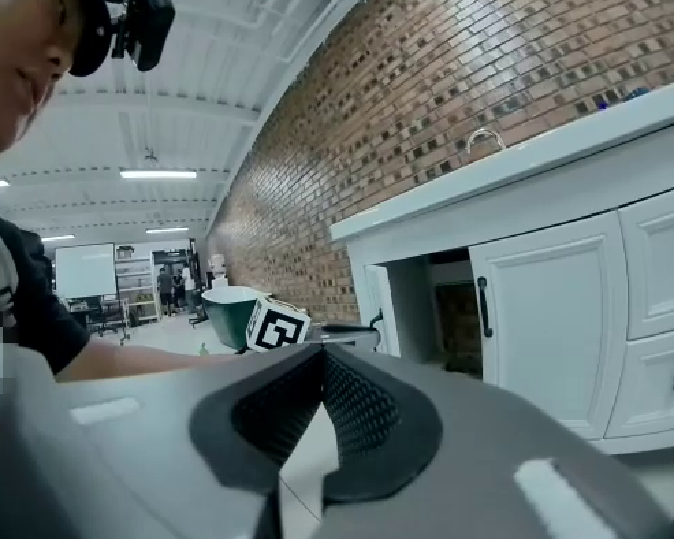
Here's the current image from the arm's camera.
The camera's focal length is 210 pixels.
The point at (220, 166) lies at roughly 10.0 feet from the camera.
The point at (347, 214) has a depth from the camera of 4.1 feet.
Along the camera's viewing axis, the point at (289, 207) is 5.7 feet out.
The point at (201, 168) is at a depth of 9.7 feet.
Of the two, the point at (141, 298) and the point at (283, 298), the farther is the point at (141, 298).
The point at (212, 179) has a depth from the camera of 10.4 feet.
